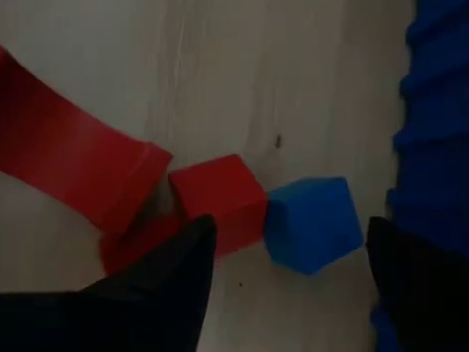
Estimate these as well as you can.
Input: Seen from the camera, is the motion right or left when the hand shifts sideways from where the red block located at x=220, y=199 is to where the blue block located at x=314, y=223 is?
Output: right
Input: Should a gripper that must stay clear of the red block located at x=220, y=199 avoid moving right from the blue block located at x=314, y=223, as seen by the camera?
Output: no
